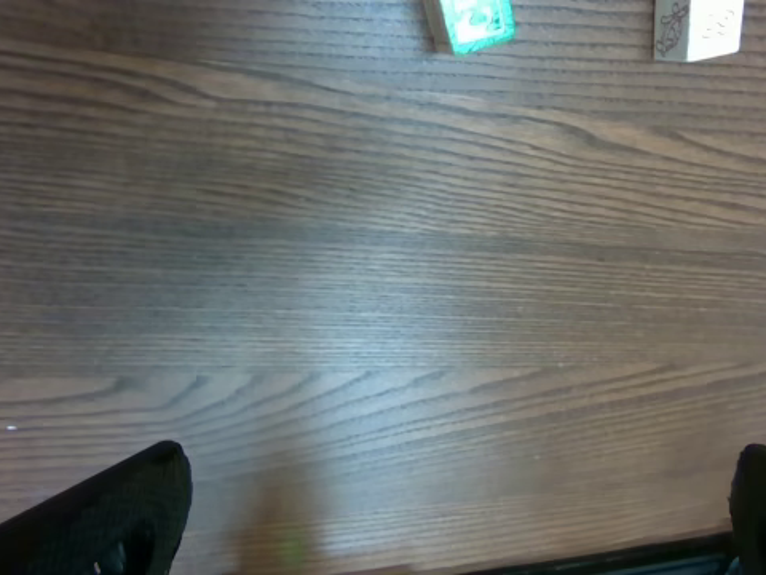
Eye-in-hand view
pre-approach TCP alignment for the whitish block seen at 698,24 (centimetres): 11.7 right; 7.7 up
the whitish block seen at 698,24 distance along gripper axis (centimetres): 20.6
